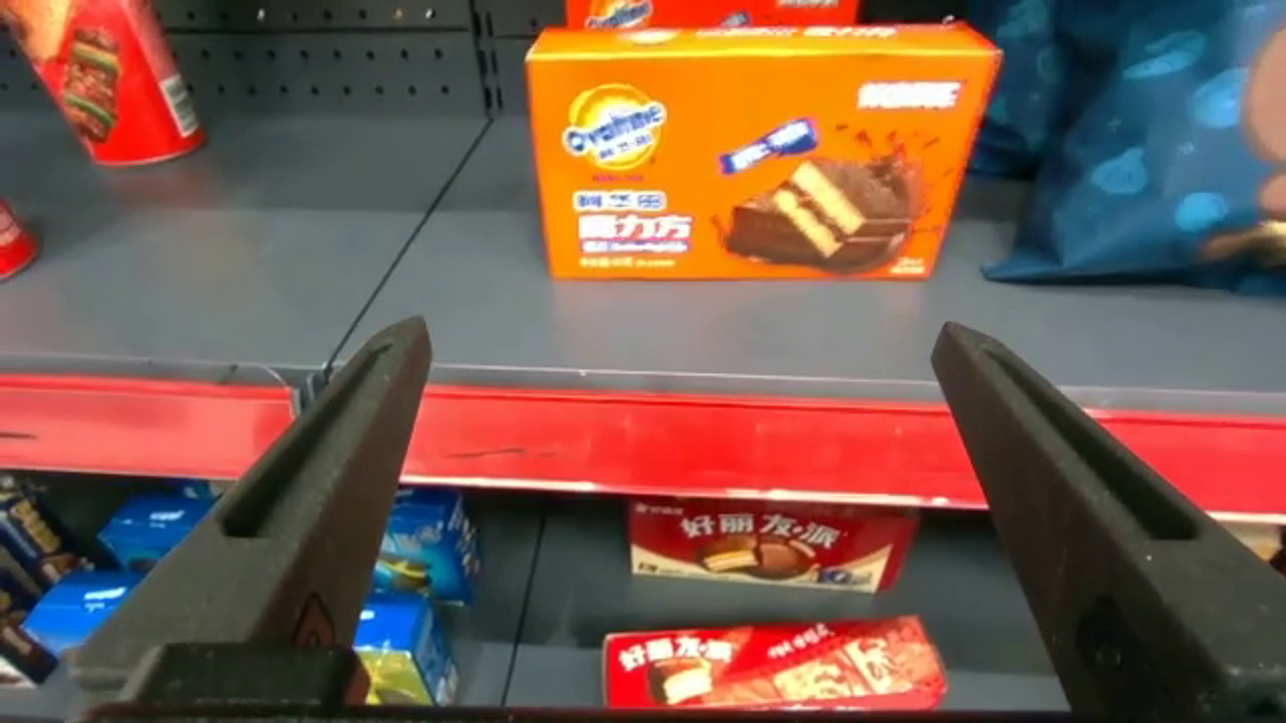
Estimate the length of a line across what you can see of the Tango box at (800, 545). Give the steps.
True span ≈ 26.1 cm
Endpoints: (630, 534), (906, 552)
Span in pixels = √((906 - 630)² + (552 - 534)²) = 277 px
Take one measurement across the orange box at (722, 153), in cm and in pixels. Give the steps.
True span ≈ 17.9 cm
Endpoints: (536, 156), (968, 151)
Span in pixels = √((968 - 536)² + (156 - 151)²) = 432 px
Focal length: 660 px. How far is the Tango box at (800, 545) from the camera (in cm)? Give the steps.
Depth = focal length × true span / span in pixels = 660 × 26.1 / 277 = 62.2 cm
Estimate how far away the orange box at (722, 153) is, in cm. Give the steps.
Depth = focal length × true span / span in pixels = 660 × 17.9 / 432 = 27.3 cm
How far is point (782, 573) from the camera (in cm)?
63.9
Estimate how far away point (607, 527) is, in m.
0.704
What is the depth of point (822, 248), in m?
0.300
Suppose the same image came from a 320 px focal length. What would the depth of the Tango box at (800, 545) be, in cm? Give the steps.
Depth = focal length × true span / span in pixels = 320 × 26.1 / 277 = 30.2 cm
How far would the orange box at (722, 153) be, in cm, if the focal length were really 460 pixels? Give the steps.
Depth = focal length × true span / span in pixels = 460 × 17.9 / 432 = 19.1 cm
